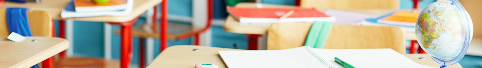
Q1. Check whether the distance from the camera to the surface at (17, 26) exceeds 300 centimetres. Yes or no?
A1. No

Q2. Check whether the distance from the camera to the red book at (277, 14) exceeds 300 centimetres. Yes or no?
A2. No

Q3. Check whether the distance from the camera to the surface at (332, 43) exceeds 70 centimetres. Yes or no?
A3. Yes

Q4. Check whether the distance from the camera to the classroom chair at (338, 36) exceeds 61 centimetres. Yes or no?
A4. Yes

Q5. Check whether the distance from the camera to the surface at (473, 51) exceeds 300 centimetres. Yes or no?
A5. No

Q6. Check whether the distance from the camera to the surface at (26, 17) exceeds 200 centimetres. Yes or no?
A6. No

